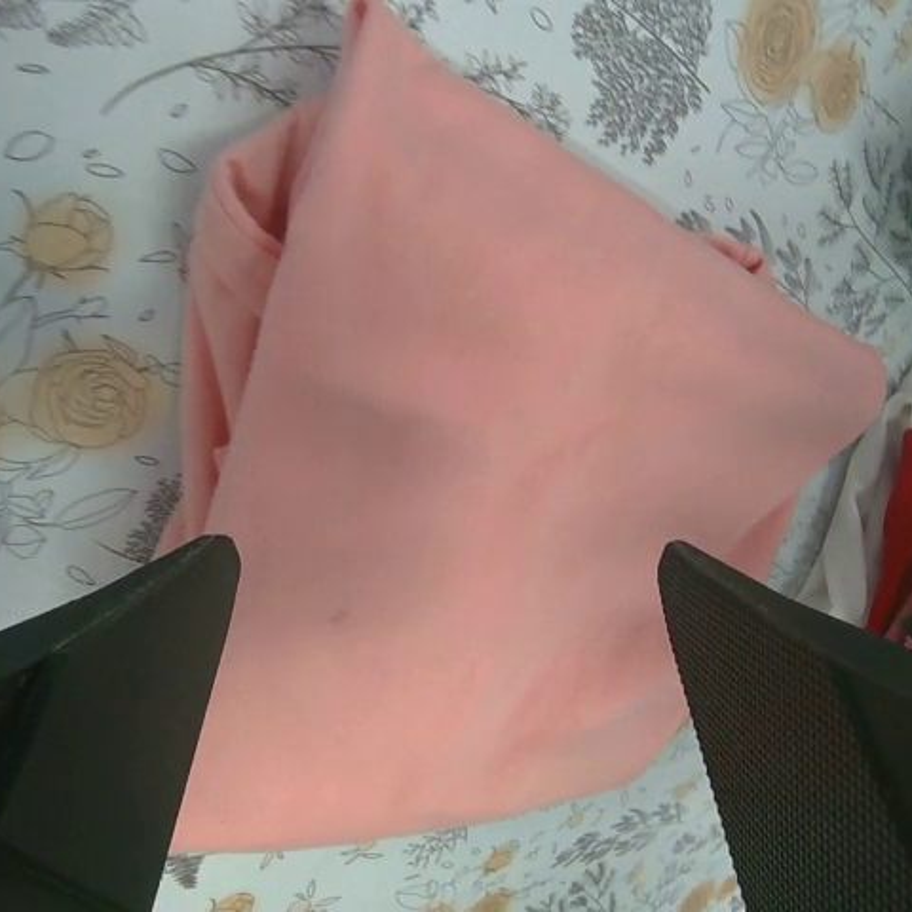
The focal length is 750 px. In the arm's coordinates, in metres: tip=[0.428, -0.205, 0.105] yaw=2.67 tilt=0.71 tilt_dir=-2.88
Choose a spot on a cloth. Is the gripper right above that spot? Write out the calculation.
Cloth: at (477, 380)
Spot straight below the gripper: (348, 475)
Gap right in the image ≈ 0.038 m
Gap up in the image ≈ 0.018 m
Image right, in the arm's axes = (cos(yaw), sin(yaw)) = (cos(2.67), sin(2.67)) = (-0.891, 0.454)
Image up, in the arm's axes = (-sin(yaw), cos(yaw)) = (-0.454, -0.891)
Move = gap right × image right + gap up × image up = 0.038 × (-0.891, 0.454) + 0.018 × (-0.454, -0.891) = (-0.042, 0.001) m
Goal = tip + move = (0.428, -0.205) + (-0.042, 0.001) = (0.386, -0.204) m
Length of the move = √((-0.042)² + 0.001²) = 0.042 m
Lined up (within 0.02 m)? 0.042 ≥ 0.02, so no
